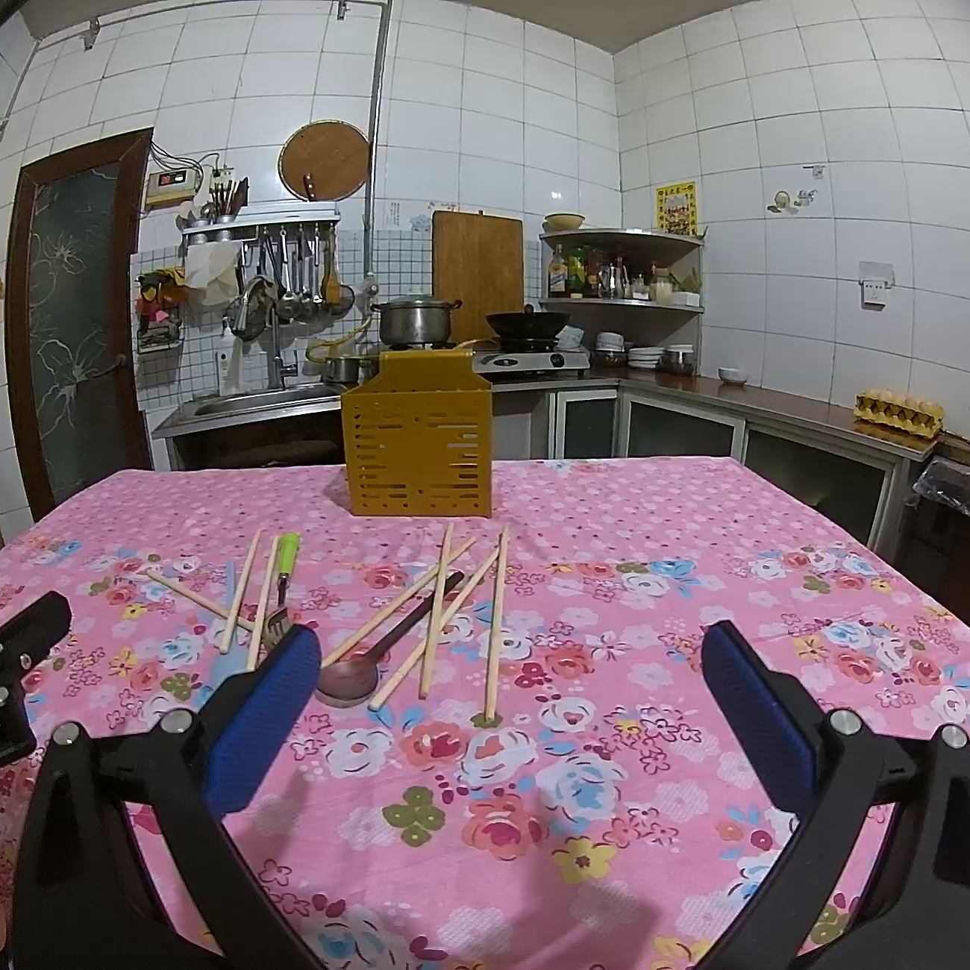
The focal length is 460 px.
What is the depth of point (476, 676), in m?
0.251
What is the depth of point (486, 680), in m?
0.247
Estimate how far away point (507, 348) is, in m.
1.640
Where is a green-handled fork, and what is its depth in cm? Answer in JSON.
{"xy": [284, 579], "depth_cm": 32.7}
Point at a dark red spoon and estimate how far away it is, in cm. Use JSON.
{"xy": [350, 679], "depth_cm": 23.2}
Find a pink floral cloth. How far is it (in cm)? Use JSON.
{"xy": [657, 598], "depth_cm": 32.3}
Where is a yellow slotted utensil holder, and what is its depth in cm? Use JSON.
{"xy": [420, 445], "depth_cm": 44.6}
